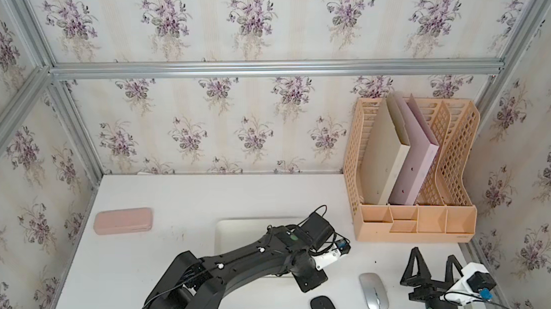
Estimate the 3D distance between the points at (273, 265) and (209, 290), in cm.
15.5
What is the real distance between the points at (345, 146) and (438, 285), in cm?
62.4
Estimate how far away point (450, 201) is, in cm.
114.9
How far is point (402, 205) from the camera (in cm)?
104.5
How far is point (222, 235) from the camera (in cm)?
102.2
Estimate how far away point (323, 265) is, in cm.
83.2
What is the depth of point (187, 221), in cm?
110.4
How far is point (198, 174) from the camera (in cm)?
126.2
